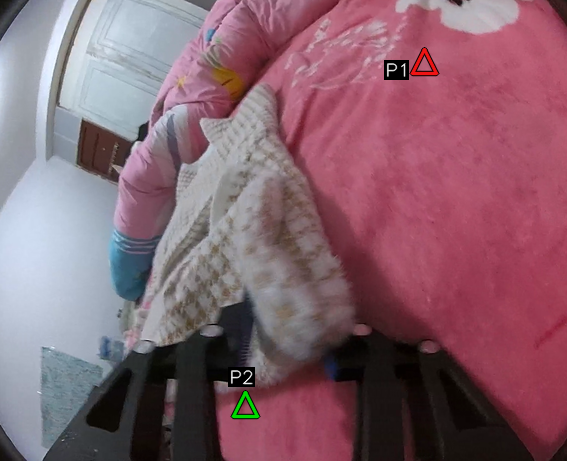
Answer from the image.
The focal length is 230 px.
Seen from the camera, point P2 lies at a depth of 124mm.
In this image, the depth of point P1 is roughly 105mm.
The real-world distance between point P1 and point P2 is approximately 263mm.
